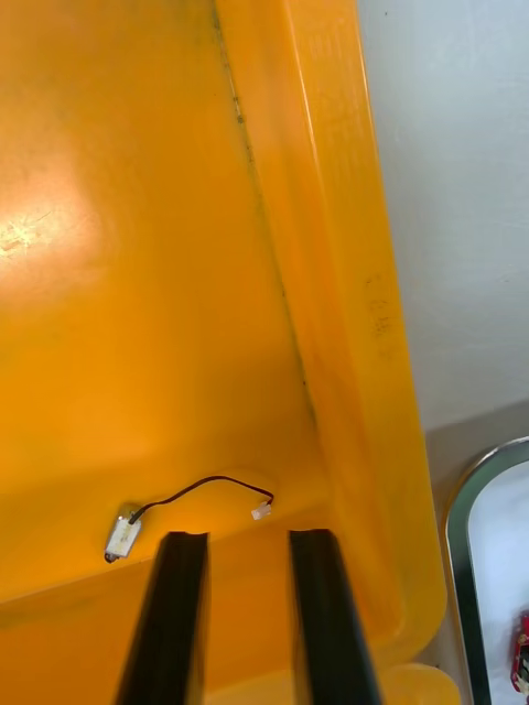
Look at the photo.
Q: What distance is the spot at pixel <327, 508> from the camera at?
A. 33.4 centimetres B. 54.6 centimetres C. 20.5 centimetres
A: C
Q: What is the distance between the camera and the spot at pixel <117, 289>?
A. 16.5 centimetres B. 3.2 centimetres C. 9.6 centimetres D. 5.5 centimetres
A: A
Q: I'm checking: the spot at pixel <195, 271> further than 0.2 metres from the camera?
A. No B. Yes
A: A
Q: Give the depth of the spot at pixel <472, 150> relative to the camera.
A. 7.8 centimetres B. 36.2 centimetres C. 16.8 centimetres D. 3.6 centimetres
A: C
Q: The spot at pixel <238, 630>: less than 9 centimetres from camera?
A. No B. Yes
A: A
